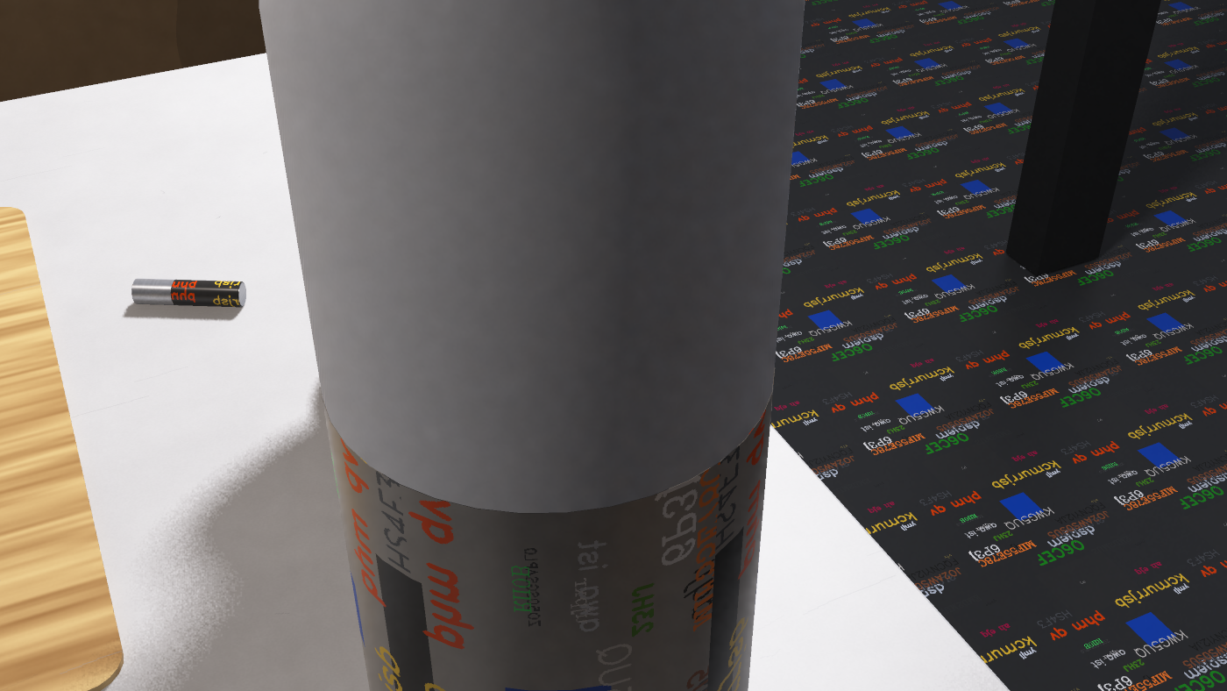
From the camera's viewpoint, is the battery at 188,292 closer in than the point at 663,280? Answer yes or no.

No

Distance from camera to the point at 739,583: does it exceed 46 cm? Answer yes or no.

No

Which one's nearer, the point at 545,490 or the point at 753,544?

The point at 545,490

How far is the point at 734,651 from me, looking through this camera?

About 28.5 cm

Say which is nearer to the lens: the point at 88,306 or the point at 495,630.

The point at 495,630

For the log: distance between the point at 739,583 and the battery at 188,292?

About 34.7 cm

